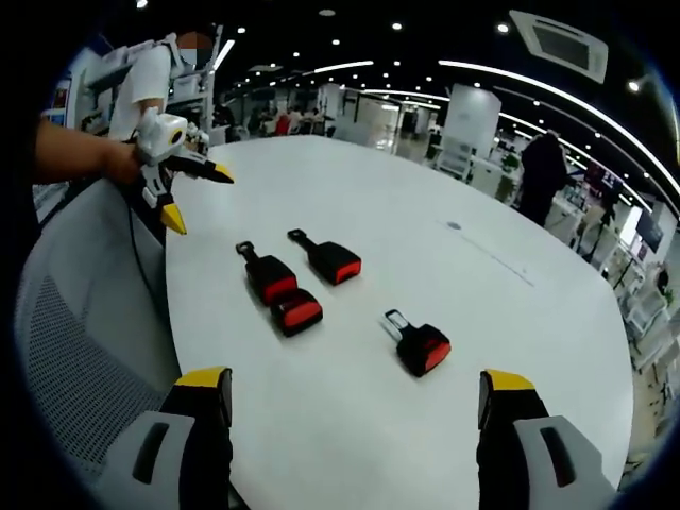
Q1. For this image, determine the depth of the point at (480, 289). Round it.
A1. 34 cm

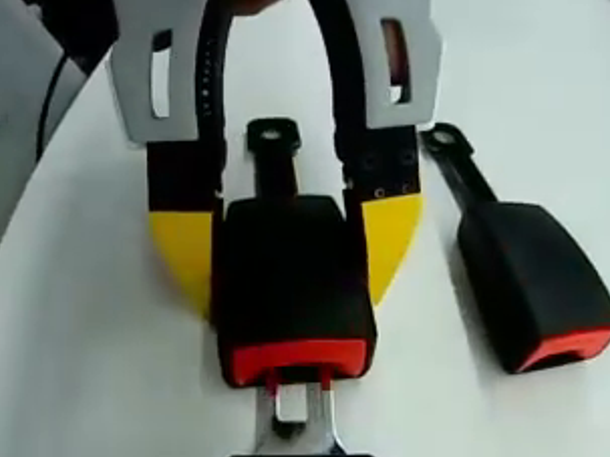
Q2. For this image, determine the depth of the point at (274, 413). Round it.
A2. 13 cm

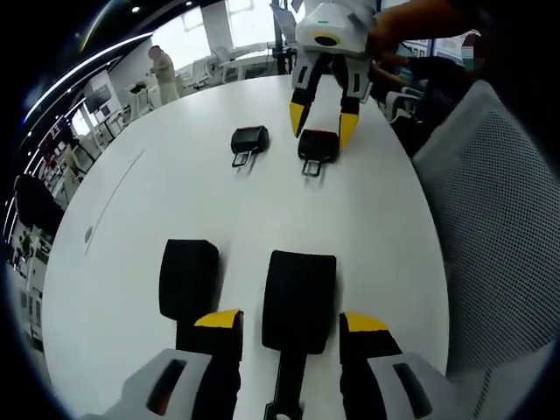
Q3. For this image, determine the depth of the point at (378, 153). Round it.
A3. 24 cm

